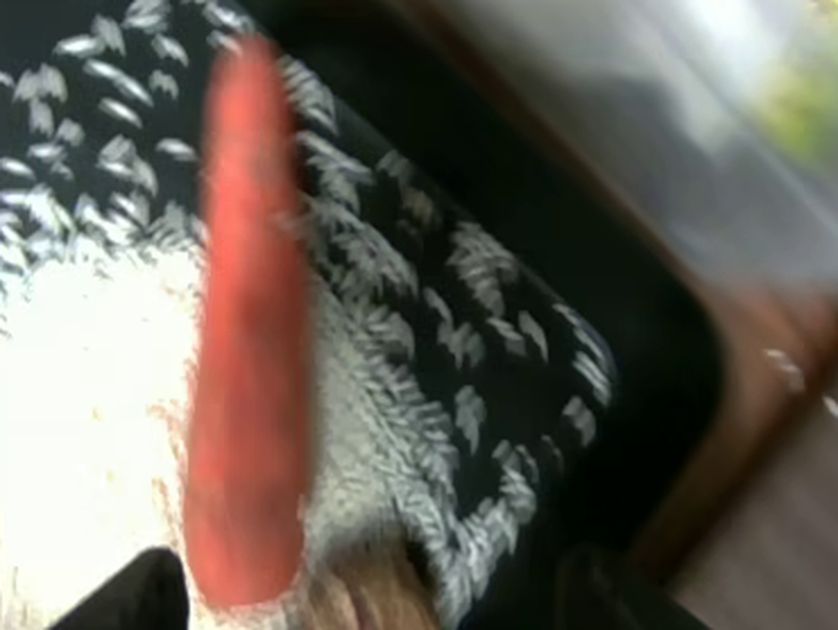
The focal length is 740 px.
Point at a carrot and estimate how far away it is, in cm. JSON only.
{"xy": [245, 479], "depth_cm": 16.1}
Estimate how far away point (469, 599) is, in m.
0.20
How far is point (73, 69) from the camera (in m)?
0.18
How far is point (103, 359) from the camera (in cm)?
18.0
